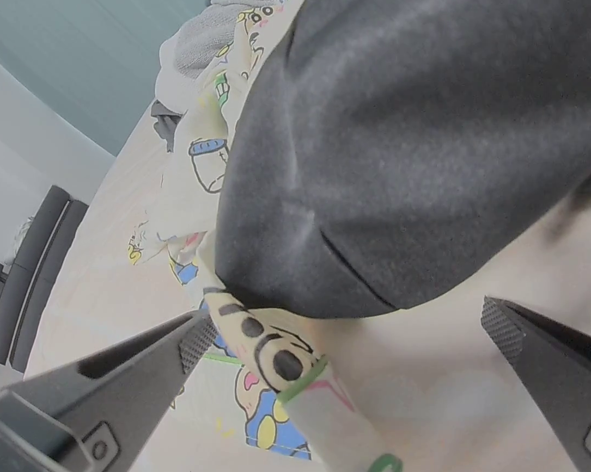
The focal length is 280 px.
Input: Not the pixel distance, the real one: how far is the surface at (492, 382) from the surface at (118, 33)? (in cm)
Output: about 192.0 centimetres
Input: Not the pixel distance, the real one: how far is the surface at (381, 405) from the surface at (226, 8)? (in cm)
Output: about 36.8 centimetres
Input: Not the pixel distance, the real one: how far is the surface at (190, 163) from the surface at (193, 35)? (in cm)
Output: about 24.1 centimetres
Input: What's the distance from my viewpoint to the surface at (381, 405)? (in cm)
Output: about 8.5 centimetres
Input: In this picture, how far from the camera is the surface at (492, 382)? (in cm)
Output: about 6.7 centimetres
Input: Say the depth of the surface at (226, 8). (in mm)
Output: about 253 millimetres
